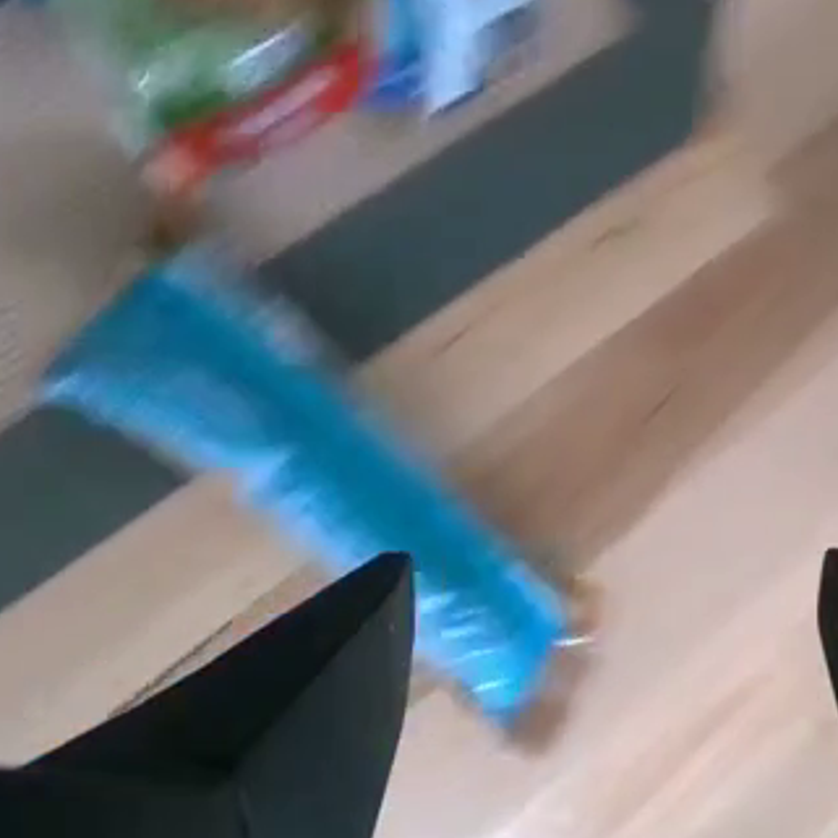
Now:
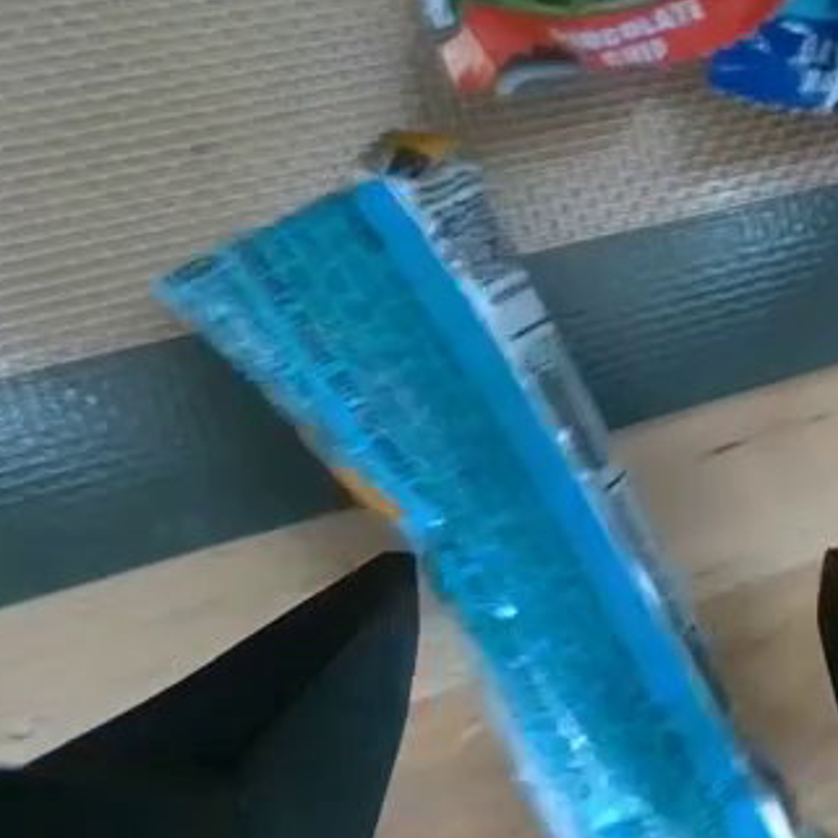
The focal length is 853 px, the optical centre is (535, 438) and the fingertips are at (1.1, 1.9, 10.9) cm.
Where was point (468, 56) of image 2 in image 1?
[174, 167]
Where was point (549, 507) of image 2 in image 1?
[337, 440]
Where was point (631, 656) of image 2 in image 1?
[417, 509]
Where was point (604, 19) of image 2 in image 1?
[254, 108]
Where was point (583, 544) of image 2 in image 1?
[366, 453]
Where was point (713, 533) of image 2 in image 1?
[452, 405]
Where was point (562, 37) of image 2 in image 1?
[233, 132]
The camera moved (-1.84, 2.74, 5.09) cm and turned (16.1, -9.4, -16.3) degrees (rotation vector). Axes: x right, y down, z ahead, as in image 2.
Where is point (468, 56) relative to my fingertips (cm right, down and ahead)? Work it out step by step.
Match in image 1: (174, 167)
Lens distortion: small
Corrected for the turn = (174, 167) rotated by (-16.1, 9.4, 16.3) degrees = (392, 358)
Shift in y = 358 - 56 = 302 px
Pixels from centre = 358 - 438 = -80 px
Depth = (focal length * move down - pixels from centre * move ahead) / shift = (853 * 2.74 - (-80) * 5.09) / 302 = (2337.22 - (-407.2)) / 302 = 2744.42 / 302 = 9.1 cm
Right of the camera = (x - centre x) * depth / focal length = (468 - 535) * 9.1 / 853 = -0.7 cm
Down from the camera = (y - centre y) * depth / focal length = (56 - 438) * 9.1 / 853 = -4.1 cm
Offset = (right, down, depth) - fingertips = (-0.7, -4.1, 9.1) - (1.1, 1.9, 10.9) = (-1.8, -6.0, -1.8) cm
Between the fingers? no
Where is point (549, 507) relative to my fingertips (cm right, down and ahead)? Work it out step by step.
Match in image 1: (337, 440)
Lens distortion: small
Corrected for the turn = (337, 440) rotated by (-16.1, 9.4, 16.3) degrees = (448, 643)
Shift in y = 643 - 507 = 136 px
Pixels from centre = 643 - 438 = 205 px
Depth = (focal length * move down - pixels from centre * move ahead) / shift = (853 * 2.74 - 205 * 5.09) / 136 = (2337.22 - 1043.45) / 136 = 1293.77 / 136 = 9.5 cm
Right of the camera = (x - centre x) * depth / focal length = (549 - 535) * 9.5 / 853 = 0.2 cm
Down from the camera = (y - centre y) * depth / focal length = (507 - 438) * 9.5 / 853 = 0.8 cm
Offset = (right, down, depth) - fingertips = (0.2, 0.8, 9.5) - (1.1, 1.9, 10.9) = (-0.9, -1.1, -1.4) cm
Between the fingers? maybe
